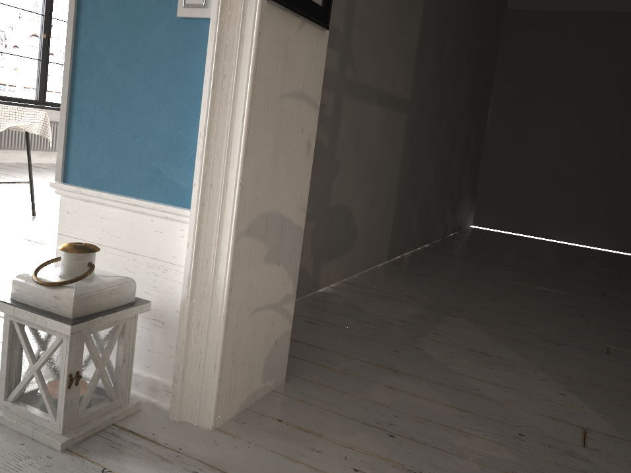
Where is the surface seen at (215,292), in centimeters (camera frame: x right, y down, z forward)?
(-27, 15, 161)

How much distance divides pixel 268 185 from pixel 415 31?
2.74 meters

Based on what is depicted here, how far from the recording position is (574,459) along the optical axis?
177 cm

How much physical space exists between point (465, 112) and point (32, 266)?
430 cm

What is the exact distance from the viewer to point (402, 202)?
4420 millimetres

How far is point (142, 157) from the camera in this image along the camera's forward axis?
67.5 inches

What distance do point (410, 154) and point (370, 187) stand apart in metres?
0.81

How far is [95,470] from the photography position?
1.41 meters

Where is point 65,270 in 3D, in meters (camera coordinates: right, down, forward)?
(-0.66, 0.09, 1.54)

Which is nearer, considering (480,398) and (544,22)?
(480,398)

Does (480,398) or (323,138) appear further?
(323,138)

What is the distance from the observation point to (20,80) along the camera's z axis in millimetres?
40780

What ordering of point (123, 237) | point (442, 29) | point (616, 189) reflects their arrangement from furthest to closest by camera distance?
point (616, 189) > point (442, 29) > point (123, 237)

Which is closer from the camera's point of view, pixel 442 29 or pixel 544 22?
pixel 442 29

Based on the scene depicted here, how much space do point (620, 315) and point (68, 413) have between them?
328 centimetres

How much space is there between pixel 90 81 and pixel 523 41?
20.2 ft

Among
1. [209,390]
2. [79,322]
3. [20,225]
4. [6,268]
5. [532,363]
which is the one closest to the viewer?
[79,322]

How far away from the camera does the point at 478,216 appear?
23.6ft

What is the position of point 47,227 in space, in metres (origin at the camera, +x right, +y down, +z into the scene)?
(-1.84, -0.06, 3.99)

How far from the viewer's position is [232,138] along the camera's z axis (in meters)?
1.54

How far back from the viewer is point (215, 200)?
62.0 inches

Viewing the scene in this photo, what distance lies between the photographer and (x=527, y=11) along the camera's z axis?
6.71 meters

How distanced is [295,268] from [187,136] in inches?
22.5
